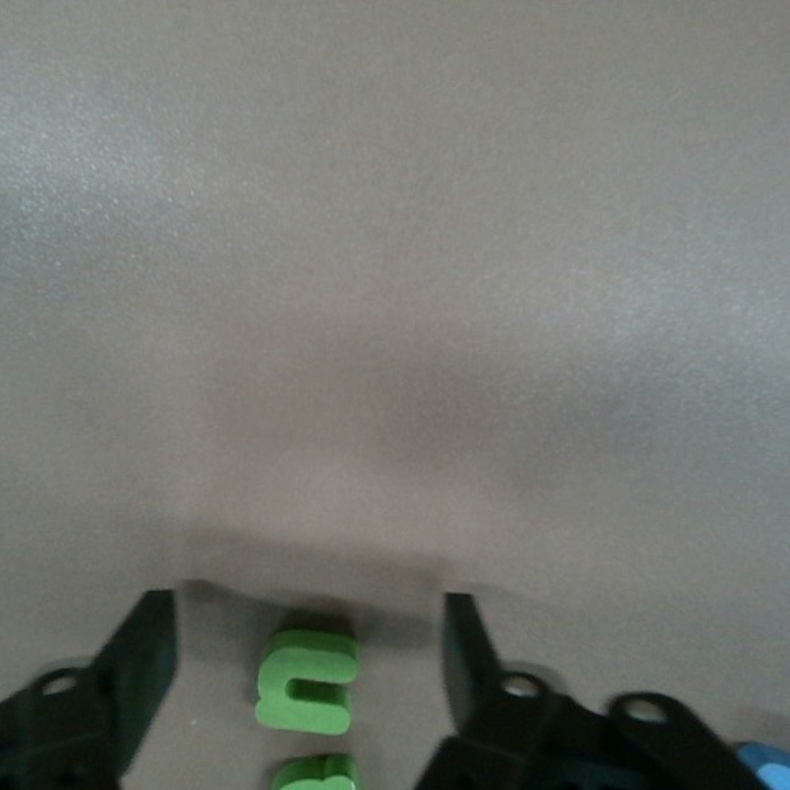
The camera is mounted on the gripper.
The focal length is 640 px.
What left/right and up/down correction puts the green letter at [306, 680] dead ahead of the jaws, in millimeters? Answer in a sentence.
Aiming the tool tip at the green letter at [306, 680] without moving forward requires 0 mm left and 9 mm down.

